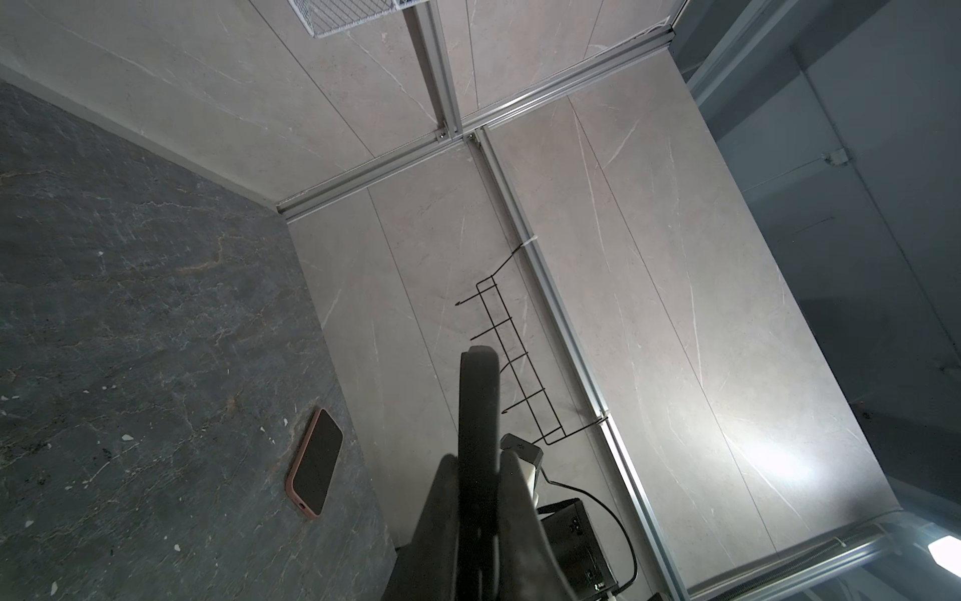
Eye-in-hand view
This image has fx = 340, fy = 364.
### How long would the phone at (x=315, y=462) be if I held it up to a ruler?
14.9 cm

